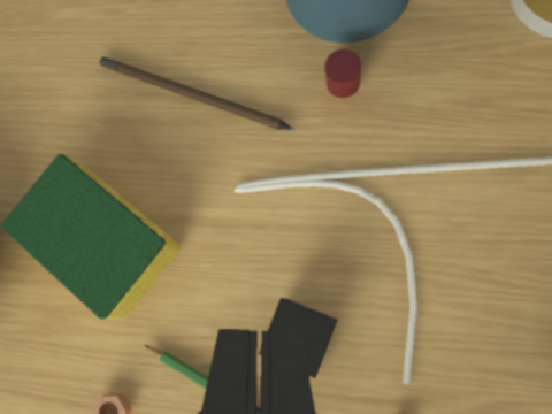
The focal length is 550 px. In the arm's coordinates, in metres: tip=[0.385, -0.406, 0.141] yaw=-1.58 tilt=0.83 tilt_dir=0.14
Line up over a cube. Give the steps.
Cube: pixel (309, 327)
Where the gripper would land if lowered vertically: (309, 330)
Gap right in the image ≈ 0.000 m
Gap up in the image ≈ 0.001 m
Image right, in the arm's axes = (cos(yaw), sin(yaw)) = (cos(-1.58), sin(-1.58)) = (-0.009, -1.000)
Image up, in the arm's axes = (-sin(yaw), cos(yaw)) = (1.000, -0.009)
Move = gap right · image right + gap up · image up = 0.000 · (-0.009, -1.000) + 0.001 · (1.000, -0.009) = (0.001, 0.000) m
Target = tip + move = (0.385, -0.406) + (0.001, 0.000) = (0.386, -0.406) m
Length of the move = √(0.001² + 0.000²) = 0.001 m
Lined up to begin with (within 0.02 m)? 0.001 < 0.02, so yes
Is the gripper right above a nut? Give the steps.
Nut: pixel (114, 399)
Where the gripper would land if lowered vertically: (309, 330)
Gap right in the image ≈ -0.120 m
Gap up in the image ≈ -0.045 m
Image right, in the arm's axes = (cos(yaw), sin(yaw)) = (cos(-1.58), sin(-1.58)) = (-0.009, -1.000)
Image up, in the arm's axes = (-sin(yaw), cos(yaw)) = (1.000, -0.009)
Move = gap right · image right + gap up · image up = -0.120 · (-0.009, -1.000) + (-0.045) · (1.000, -0.009) = (-0.044, 0.120) m
Target = tip + move = (0.385, -0.406) + (-0.044, 0.120) = (0.341, -0.286) m
Length of the move = √((-0.044)² + 0.120²) = 0.128 m
Lined up (within 0.02 m)? 0.128 ≥ 0.02, so no
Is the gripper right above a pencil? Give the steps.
Pencil: pixel (182, 368)
Where the gripper would land if lowered vertically: (309, 330)
Gap right in the image ≈ -0.079 m
Gap up in the image ≈ -0.026 m
Image right, in the arm's axes = (cos(yaw), sin(yaw)) = (cos(-1.58), sin(-1.58)) = (-0.009, -1.000)
Image up, in the arm's axes = (-sin(yaw), cos(yaw)) = (1.000, -0.009)
Move = gap right · image right + gap up · image up = -0.079 · (-0.009, -1.000) + (-0.026) · (1.000, -0.009) = (-0.025, 0.079) m
Target = tip + move = (0.385, -0.406) + (-0.025, 0.079) = (0.360, -0.327) m
Length of the move = √((-0.025)² + 0.079²) = 0.083 m
Lined up (within 0.02 m)? 0.083 ≥ 0.02, so no
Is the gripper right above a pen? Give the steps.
Pen: pixel (194, 94)
Where the gripper would land if lowered vertically: (309, 330)
Gap right in the image ≈ -0.077 m
Gap up in the image ≈ 0.149 m
Image right, in the arm's axes = (cos(yaw), sin(yaw)) = (cos(-1.58), sin(-1.58)) = (-0.009, -1.000)
Image up, in the arm's axes = (-sin(yaw), cos(yaw)) = (1.000, -0.009)
Move = gap right · image right + gap up · image up = -0.077 · (-0.009, -1.000) + 0.149 · (1.000, -0.009) = (0.150, 0.076) m
Target = tip + move = (0.385, -0.406) + (0.150, 0.076) = (0.535, -0.330) m
Length of the move = √(0.150² + 0.076²) = 0.168 m
Lined up (within 0.02 m)? 0.168 ≥ 0.02, so no
